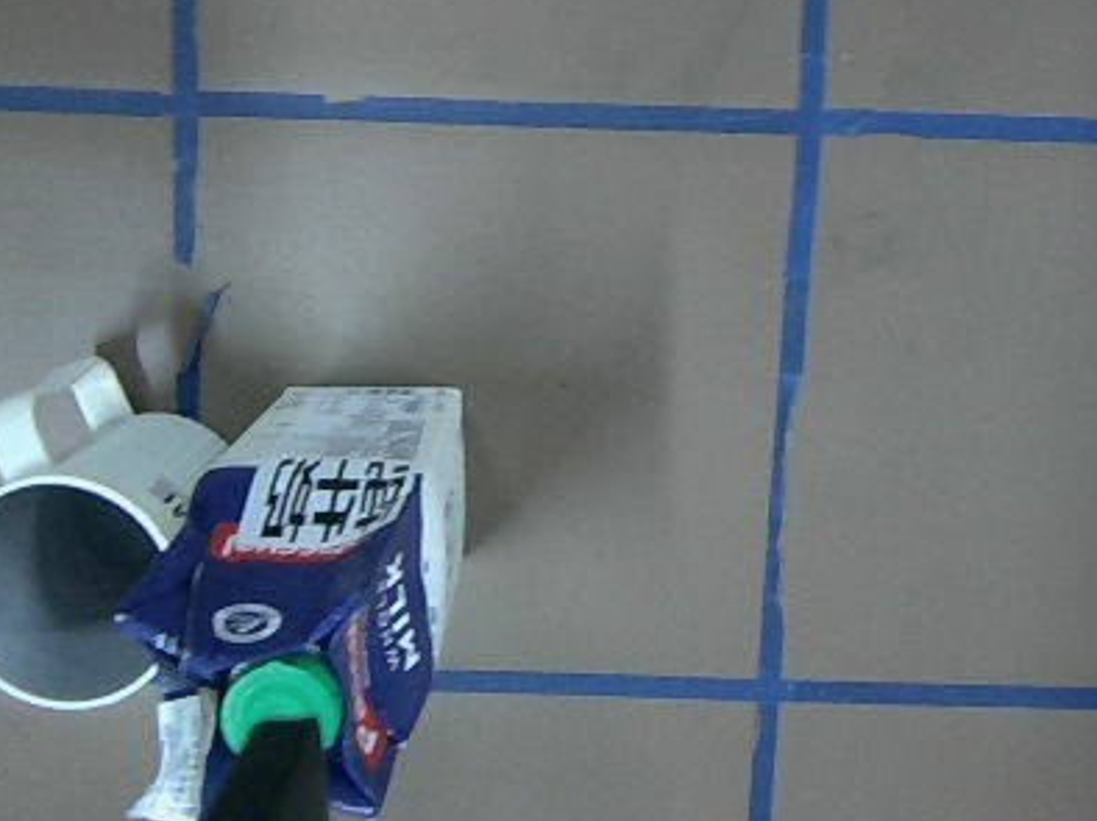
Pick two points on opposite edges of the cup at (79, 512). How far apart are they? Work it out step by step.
Real size ~ 12.1 cm
Edges: (22, 700), (119, 384)
Apparent size = sqrt((119 - 22)**2 + (700 - 384)**2) = 331 px
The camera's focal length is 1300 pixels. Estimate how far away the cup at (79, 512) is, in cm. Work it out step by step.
Depth = focal length * real size / apparent size = 1300 * 12.1 / 331 = 47.5 cm
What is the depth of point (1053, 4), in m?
0.501
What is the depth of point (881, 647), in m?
0.544
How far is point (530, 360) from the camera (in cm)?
52.4
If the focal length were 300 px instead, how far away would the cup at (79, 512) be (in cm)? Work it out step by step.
Depth = focal length * real size / apparent size = 300 * 12.1 / 331 = 11.0 cm
